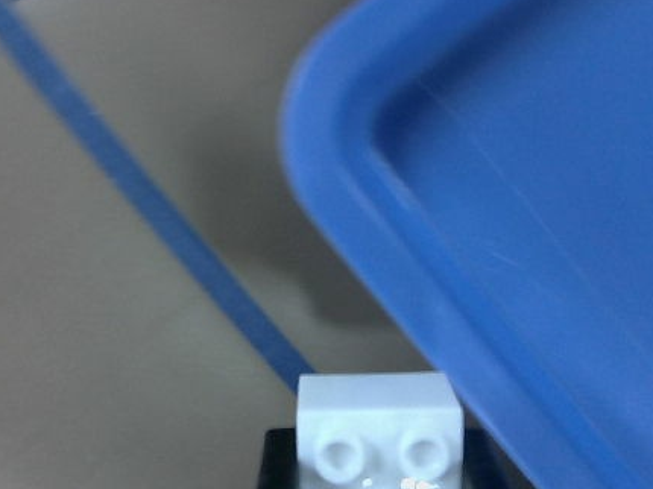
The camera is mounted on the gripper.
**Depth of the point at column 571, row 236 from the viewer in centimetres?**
From the lens, the point at column 571, row 236 is about 21.8 cm away.

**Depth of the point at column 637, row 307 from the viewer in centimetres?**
From the lens, the point at column 637, row 307 is about 22.2 cm away.

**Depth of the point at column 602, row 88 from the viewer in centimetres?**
From the lens, the point at column 602, row 88 is about 21.1 cm away.

